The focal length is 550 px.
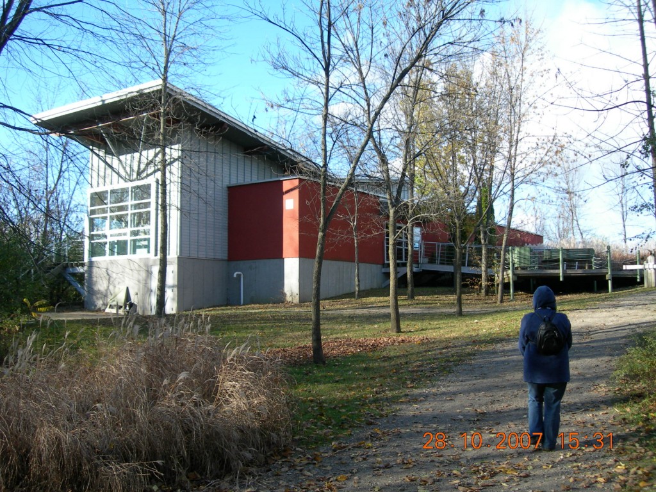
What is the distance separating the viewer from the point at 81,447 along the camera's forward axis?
545cm

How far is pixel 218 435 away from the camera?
596 centimetres

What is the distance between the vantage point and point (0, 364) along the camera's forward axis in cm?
888

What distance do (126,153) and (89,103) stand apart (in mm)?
6608

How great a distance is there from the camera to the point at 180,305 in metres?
24.8

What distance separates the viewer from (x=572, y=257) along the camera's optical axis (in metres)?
26.6

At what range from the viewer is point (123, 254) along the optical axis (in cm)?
2584

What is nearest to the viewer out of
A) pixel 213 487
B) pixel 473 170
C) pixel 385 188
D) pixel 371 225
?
pixel 213 487

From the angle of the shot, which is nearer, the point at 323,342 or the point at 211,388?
the point at 211,388

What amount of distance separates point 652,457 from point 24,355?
266 inches

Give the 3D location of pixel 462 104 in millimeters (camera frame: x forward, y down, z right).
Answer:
(14820, -3791, 3602)

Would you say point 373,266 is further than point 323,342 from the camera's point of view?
Yes

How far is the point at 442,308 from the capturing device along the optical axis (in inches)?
866

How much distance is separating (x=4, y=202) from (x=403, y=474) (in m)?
6.66

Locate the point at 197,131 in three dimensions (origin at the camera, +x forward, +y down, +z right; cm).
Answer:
(2306, -475, -542)

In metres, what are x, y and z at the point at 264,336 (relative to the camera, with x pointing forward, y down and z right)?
(15.02, 2.45, -1.71)

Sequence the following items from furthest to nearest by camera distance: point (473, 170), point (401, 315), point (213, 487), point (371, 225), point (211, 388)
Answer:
point (371, 225) > point (401, 315) > point (473, 170) > point (211, 388) > point (213, 487)

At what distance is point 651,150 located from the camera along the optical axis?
8.45 m

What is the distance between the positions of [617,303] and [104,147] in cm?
1680

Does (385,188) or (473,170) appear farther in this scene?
(473,170)

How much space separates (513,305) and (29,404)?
1936cm

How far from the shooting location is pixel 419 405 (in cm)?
802

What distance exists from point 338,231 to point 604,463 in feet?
74.2
